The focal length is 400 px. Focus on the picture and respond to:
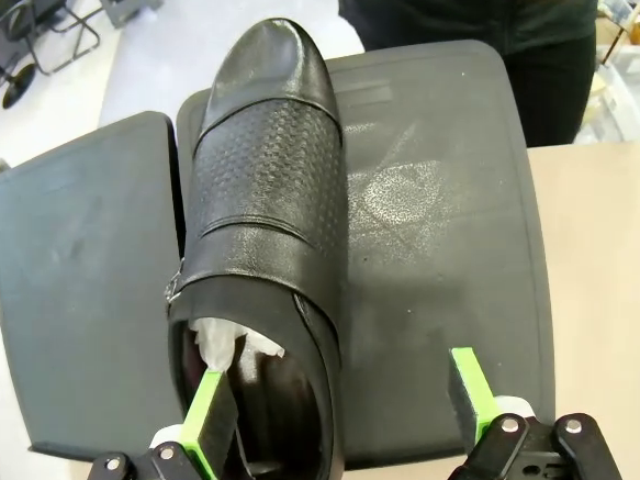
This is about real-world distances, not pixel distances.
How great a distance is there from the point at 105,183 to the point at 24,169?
101 millimetres

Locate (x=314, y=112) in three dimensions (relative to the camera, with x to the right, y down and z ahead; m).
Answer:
(-0.003, -0.062, 0.187)

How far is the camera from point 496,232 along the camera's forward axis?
8.49 inches

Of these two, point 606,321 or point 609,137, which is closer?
point 606,321

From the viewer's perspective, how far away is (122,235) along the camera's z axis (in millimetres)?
249

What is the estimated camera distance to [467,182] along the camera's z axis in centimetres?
21.9

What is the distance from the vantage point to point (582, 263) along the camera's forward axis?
0.926 ft

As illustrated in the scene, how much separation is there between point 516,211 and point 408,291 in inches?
3.14

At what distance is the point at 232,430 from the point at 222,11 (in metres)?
2.060

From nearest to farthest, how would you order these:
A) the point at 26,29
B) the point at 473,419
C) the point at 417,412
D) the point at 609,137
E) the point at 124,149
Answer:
the point at 473,419, the point at 417,412, the point at 124,149, the point at 609,137, the point at 26,29

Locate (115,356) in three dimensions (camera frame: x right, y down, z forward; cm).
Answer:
(-14.5, 8.1, 24.9)

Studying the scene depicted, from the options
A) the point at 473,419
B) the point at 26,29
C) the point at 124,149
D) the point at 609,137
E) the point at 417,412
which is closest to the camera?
the point at 473,419

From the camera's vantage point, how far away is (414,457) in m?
0.215

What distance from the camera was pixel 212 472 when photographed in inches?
3.88

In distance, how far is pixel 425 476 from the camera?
0.263 metres

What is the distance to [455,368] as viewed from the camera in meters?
0.123

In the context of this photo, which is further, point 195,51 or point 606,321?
point 195,51

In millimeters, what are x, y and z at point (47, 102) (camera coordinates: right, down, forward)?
(-1593, -813, 1856)

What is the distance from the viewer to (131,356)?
247 millimetres

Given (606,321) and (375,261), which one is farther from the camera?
(606,321)

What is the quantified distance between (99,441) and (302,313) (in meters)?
0.238

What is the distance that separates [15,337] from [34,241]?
9.1 centimetres

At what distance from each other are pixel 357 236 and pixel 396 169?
0.045 m
